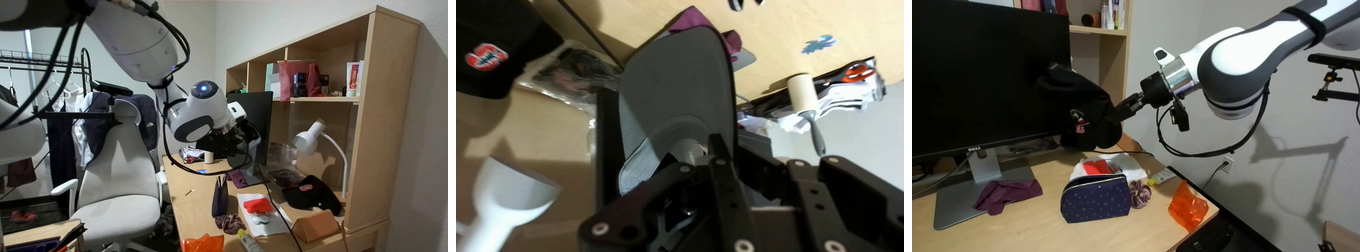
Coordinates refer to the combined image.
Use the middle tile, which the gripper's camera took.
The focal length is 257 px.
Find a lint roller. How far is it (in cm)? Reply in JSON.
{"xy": [802, 93], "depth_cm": 70.7}
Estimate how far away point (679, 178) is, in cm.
11.5
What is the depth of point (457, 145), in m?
0.503
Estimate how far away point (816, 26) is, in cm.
51.2
